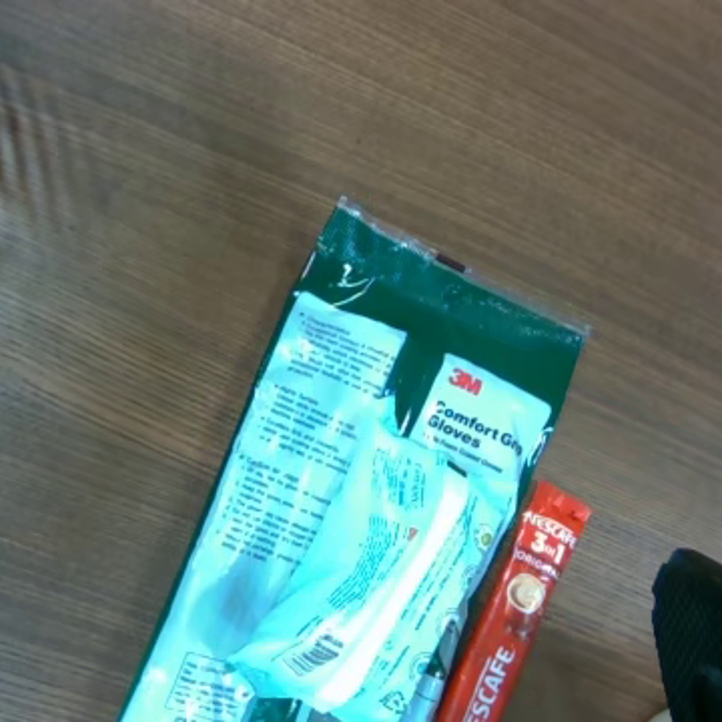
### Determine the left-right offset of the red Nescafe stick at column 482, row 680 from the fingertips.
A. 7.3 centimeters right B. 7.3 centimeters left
A

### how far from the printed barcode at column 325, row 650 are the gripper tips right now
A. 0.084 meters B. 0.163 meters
B

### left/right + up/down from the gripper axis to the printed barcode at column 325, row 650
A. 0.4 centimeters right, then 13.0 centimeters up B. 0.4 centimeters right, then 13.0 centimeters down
B

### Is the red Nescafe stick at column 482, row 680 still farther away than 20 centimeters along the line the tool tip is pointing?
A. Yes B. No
B

